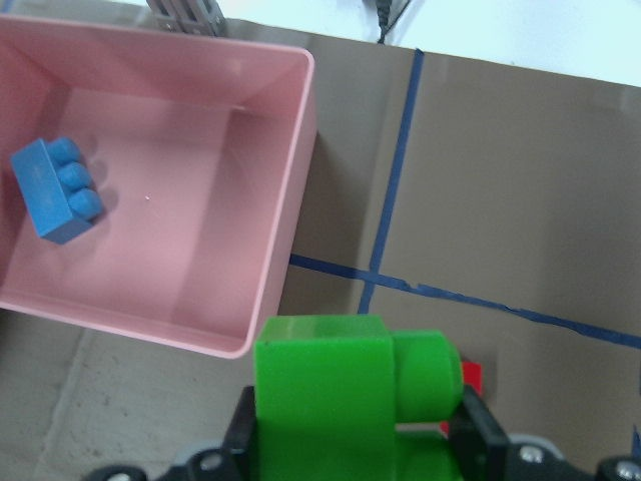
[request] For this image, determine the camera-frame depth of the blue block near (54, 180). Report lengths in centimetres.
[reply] 44.4
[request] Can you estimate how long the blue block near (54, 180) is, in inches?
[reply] 4.0
